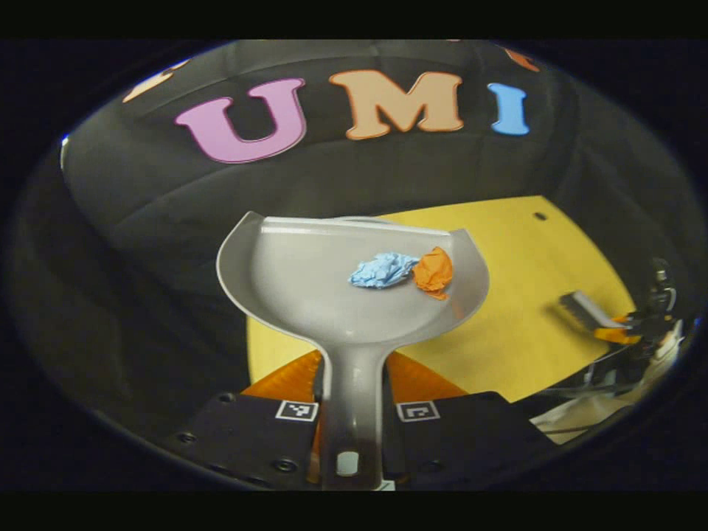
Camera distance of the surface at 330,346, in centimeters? 12.2 centimeters
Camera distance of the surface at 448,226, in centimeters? 63.4 centimeters
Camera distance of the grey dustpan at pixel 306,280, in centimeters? 17.9 centimeters
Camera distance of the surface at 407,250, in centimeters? 19.8 centimeters
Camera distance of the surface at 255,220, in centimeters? 19.6 centimeters
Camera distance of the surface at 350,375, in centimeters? 10.8 centimeters
